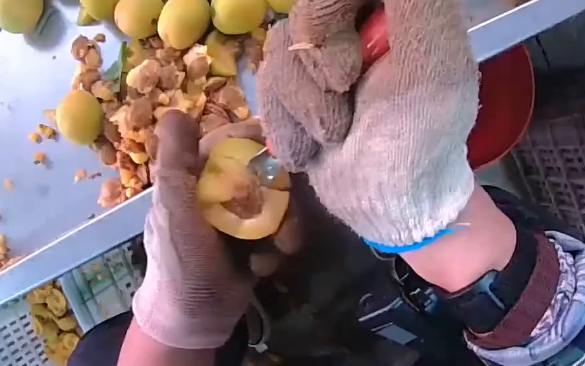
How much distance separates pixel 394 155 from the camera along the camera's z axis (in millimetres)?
142

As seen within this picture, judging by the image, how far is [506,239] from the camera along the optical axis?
172 mm

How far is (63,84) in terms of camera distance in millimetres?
333

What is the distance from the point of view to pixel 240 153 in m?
0.216

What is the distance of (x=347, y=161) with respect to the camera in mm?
161

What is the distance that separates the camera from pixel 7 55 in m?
0.332

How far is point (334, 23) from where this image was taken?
0.442 ft

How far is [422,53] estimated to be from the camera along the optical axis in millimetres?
122
